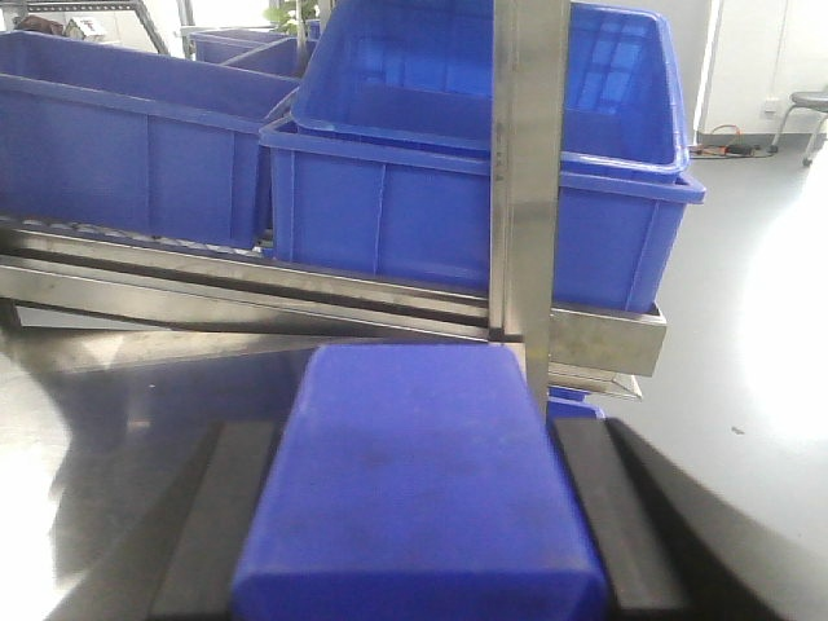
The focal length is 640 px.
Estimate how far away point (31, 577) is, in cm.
39.1
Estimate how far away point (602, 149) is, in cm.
90.5
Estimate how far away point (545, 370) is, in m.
0.664
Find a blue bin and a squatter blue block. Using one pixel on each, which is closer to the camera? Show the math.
Blue bin: pixel (122, 139), depth ≈ 73.6 cm
Squatter blue block: pixel (418, 501), depth ≈ 8.4 cm
Comparison: 8.4 < 73.6
Closer to the camera: squatter blue block
